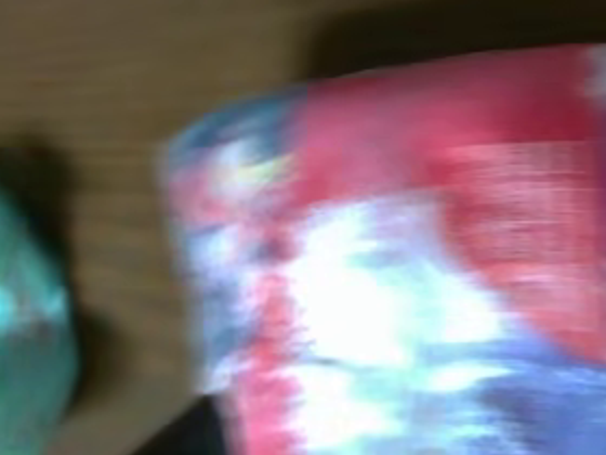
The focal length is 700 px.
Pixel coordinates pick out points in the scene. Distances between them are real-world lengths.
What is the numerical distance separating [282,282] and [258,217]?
0.62 inches

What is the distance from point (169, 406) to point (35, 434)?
1.91 inches

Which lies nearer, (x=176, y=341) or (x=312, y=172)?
(x=312, y=172)

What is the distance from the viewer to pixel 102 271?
292 millimetres

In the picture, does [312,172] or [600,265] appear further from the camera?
[312,172]

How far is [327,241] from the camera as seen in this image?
15.8 centimetres

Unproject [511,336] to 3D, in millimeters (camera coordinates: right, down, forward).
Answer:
(42, 22, 139)

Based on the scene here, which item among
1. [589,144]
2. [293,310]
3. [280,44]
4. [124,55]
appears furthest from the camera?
[124,55]

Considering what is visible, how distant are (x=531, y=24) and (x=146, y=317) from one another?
0.181 metres

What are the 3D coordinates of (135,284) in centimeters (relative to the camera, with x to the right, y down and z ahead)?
(-6.1, 2.1, 28.3)

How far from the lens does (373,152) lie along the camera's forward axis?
0.489ft

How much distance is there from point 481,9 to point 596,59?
2.62 inches

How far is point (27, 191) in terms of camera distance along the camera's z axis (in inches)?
12.11

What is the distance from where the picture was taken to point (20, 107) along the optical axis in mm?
300

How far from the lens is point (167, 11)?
9.81 inches

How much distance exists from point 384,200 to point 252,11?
0.109 m

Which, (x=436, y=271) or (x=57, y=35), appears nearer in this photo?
(x=436, y=271)

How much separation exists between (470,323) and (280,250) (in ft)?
0.155

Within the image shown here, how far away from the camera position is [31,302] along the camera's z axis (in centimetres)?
29.2

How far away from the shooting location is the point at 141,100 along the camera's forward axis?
0.264 meters

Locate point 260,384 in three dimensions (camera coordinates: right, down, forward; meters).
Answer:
(-0.009, 0.037, 0.173)

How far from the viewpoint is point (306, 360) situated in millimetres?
166

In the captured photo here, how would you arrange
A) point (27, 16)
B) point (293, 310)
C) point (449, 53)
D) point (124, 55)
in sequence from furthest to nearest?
point (27, 16) → point (124, 55) → point (449, 53) → point (293, 310)
